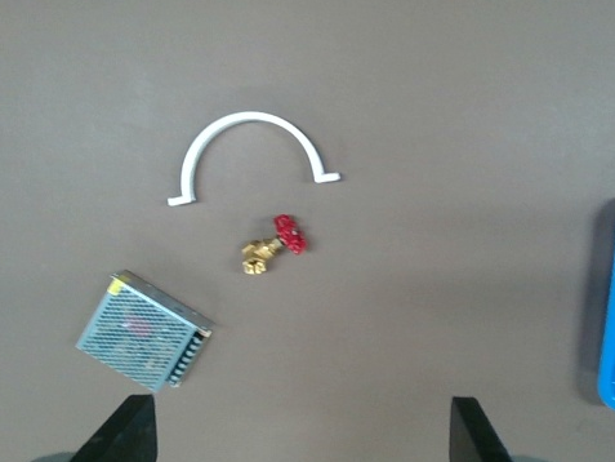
Between pixel x=221, y=8 and pixel x=221, y=453, how far is it?
A) 6.8 inches
B) 21.6 inches
C) 12.1 inches
B
Has pixel x=164, y=96 got more than 30 inches of space between it and the camera?
A) No
B) Yes
A
I'd like to know the distance between pixel x=335, y=365 and pixel x=129, y=271.
A) 7.9 inches
B) 4.0 inches
C) 5.6 inches
D) 11.1 inches
D
I'm wondering how far pixel x=244, y=207 is from pixel x=164, y=96.
A) 3.0 inches
B) 6.3 inches
C) 1.5 inches
B
I want to know how far pixel x=221, y=8 is from the camera.
A) 45.7 inches
B) 22.8 inches
B
Tell me the distance from the viewpoint to pixel x=335, y=365.
A) 47.9 inches
B) 93.0 inches
C) 24.7 inches
C
What's the depth to pixel x=129, y=271?
A) 36.6 inches
B) 24.6 inches
B
